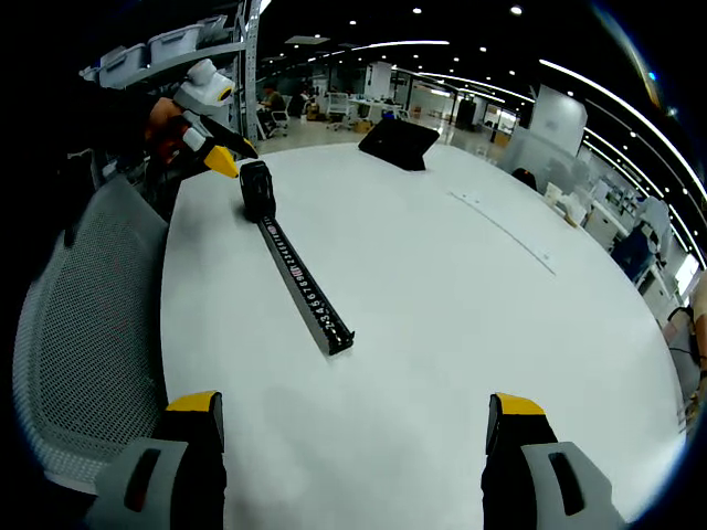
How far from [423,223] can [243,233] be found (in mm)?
279

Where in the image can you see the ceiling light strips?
(593, 84)

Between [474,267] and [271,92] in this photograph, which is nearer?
[474,267]

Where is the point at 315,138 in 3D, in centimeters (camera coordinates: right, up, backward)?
(-64.9, 227.0, -319.2)

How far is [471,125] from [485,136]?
0.56m

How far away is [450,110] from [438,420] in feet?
21.78

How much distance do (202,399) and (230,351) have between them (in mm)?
114

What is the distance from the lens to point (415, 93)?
4.23 meters

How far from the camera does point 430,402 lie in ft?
0.58

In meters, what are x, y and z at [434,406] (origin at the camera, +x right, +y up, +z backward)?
(0.068, -0.108, -0.173)

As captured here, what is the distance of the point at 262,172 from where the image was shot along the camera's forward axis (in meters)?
0.31

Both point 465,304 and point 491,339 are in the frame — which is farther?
point 465,304

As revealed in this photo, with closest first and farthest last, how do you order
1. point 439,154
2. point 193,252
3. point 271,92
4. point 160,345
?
point 160,345 < point 193,252 < point 439,154 < point 271,92

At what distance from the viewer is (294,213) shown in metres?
0.35

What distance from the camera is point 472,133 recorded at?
4409 millimetres

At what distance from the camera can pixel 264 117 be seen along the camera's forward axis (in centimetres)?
331.9

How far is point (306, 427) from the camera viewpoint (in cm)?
15.5

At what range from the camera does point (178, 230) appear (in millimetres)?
318
